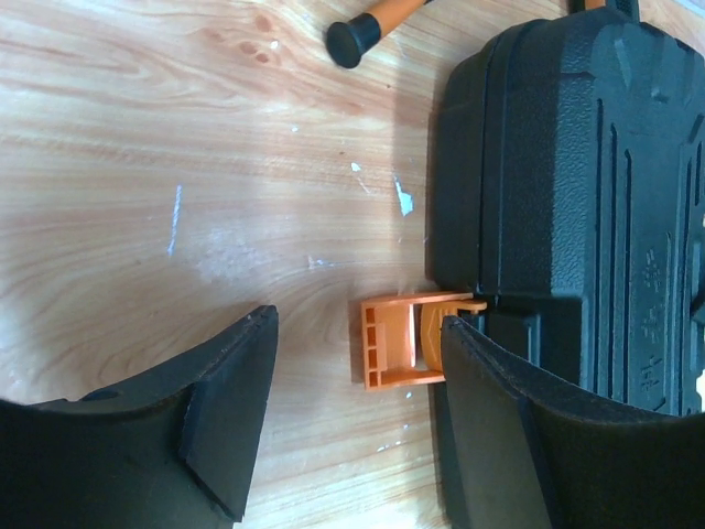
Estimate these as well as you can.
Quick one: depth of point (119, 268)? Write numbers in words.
Twelve centimetres
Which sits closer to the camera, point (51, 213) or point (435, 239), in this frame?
Point (51, 213)
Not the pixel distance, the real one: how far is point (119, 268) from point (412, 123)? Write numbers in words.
Thirteen centimetres
